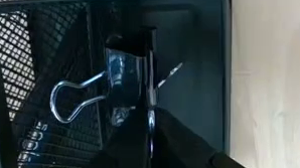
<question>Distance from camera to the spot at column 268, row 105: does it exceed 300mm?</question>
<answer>no</answer>
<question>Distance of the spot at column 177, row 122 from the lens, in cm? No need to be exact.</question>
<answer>The depth is 10cm.</answer>
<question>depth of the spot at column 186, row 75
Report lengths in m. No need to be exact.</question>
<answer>Maybe 0.16m.</answer>
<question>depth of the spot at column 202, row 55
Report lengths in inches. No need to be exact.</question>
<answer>Roughly 6in.</answer>
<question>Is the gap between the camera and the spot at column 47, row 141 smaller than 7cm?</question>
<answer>no</answer>
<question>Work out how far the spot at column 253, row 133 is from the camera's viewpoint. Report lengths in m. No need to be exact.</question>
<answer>Close to 0.17m.</answer>
